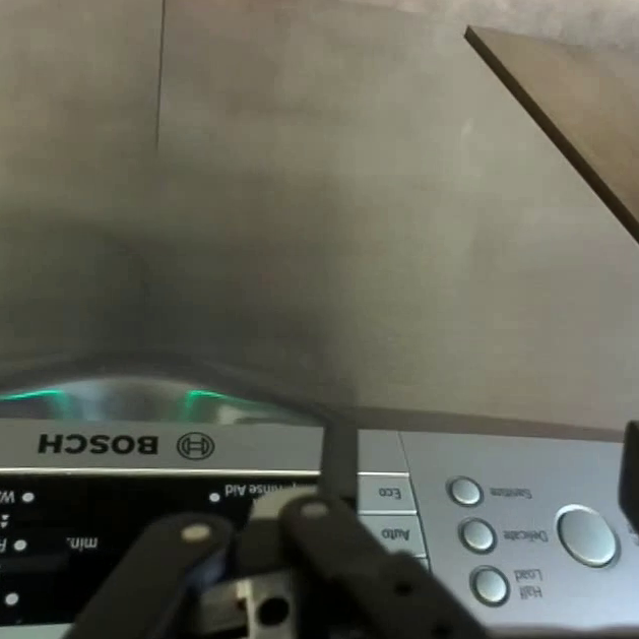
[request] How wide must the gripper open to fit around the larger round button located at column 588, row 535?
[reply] 2.3 cm or so.
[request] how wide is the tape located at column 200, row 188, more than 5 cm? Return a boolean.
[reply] I can't tell, because I don't see any tape.
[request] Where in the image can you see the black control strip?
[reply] column 61, row 549
